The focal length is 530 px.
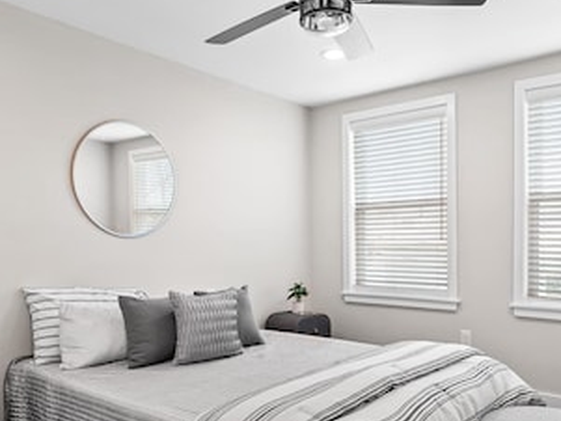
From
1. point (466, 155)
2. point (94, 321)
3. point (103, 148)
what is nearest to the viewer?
point (94, 321)

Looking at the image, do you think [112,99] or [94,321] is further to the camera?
[112,99]

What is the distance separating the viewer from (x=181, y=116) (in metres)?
3.89

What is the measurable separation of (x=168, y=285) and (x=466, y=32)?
2.50 m

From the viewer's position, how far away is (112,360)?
2828 mm

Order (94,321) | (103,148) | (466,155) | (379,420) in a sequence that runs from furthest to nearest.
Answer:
(466,155) → (103,148) → (94,321) → (379,420)

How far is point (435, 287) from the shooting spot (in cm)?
418

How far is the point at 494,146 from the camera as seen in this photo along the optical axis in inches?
154

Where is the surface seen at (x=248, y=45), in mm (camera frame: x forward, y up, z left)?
(3535, 1019, 195)

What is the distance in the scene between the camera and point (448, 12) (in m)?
3.00

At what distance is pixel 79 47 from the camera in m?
3.32

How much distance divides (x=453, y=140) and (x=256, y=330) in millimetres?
2115

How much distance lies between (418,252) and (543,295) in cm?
102

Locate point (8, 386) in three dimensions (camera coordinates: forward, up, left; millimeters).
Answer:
(2786, -947, 1451)

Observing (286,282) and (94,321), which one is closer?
(94,321)

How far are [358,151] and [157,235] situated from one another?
2005 mm

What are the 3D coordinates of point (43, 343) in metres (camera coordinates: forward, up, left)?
(2.80, -0.72, 1.26)

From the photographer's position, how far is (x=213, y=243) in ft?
13.3

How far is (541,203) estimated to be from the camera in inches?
145

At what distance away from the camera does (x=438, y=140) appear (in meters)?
4.27

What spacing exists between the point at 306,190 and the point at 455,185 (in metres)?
1.42

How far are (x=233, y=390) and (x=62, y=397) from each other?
845mm

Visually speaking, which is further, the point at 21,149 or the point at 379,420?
the point at 21,149
